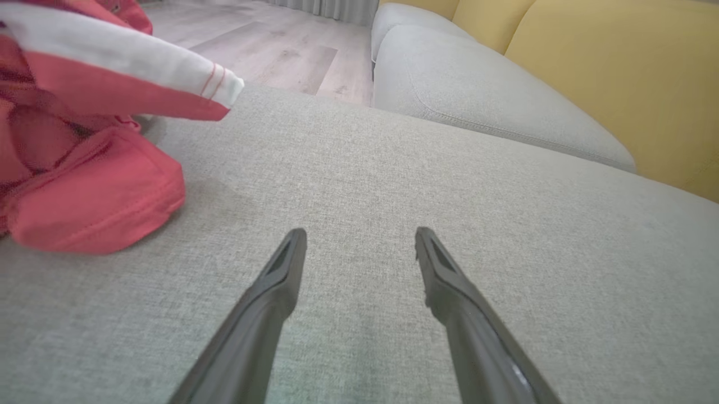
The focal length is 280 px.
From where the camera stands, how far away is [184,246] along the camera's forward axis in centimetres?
14.2

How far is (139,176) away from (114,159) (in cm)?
1.5

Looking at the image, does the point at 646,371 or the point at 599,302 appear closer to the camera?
the point at 646,371

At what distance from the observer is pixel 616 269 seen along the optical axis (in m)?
0.196

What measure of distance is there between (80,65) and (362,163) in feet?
0.560

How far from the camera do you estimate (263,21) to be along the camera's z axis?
7.175 feet

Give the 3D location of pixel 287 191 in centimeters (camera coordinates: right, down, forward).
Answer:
(-4.9, -1.6, 18.6)

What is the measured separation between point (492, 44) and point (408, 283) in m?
1.755

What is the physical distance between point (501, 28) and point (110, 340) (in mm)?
1840

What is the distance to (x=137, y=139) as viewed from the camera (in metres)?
0.138

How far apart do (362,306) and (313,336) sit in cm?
2.8

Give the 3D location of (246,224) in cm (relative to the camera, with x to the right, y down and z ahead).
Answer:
(-6.6, 0.5, 16.0)

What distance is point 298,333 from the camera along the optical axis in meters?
0.123

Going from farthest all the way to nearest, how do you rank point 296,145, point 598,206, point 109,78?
1. point 598,206
2. point 296,145
3. point 109,78

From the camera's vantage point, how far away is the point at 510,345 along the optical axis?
60 mm

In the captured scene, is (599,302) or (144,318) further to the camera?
(599,302)

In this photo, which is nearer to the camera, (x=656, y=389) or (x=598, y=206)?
(x=656, y=389)

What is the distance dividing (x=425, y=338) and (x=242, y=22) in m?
2.604

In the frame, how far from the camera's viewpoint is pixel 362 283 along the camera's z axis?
0.483 ft

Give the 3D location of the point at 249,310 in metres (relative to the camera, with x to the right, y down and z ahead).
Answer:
(-0.027, 0.023, 0.067)

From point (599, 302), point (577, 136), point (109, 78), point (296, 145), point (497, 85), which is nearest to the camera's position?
point (109, 78)

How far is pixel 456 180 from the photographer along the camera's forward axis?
0.781 feet

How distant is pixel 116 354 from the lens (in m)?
0.105
